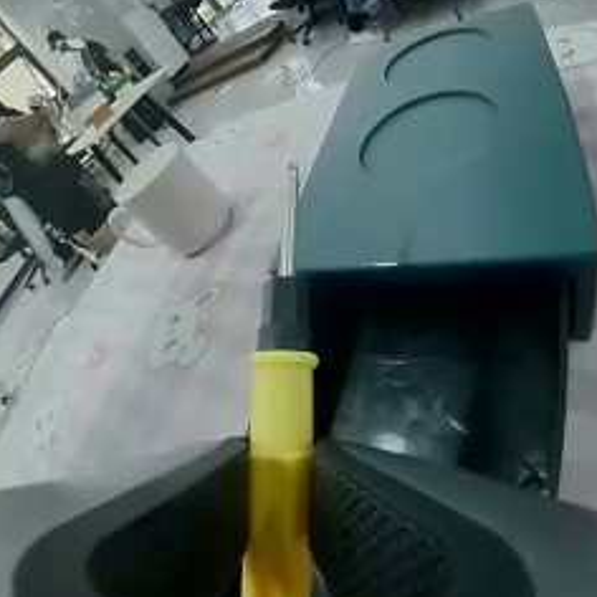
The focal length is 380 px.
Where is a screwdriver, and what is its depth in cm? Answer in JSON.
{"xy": [276, 572], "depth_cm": 8.8}
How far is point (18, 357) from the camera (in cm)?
292.5
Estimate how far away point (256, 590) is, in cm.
8.8
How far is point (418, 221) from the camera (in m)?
0.17
